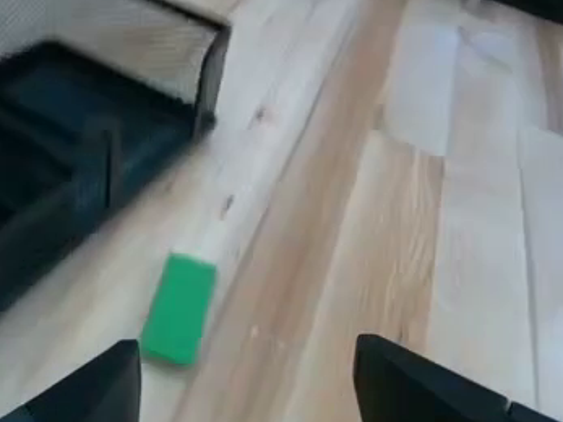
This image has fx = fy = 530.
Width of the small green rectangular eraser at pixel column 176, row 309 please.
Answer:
Around 1.9 cm.
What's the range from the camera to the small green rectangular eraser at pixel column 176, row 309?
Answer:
Around 18.6 cm.
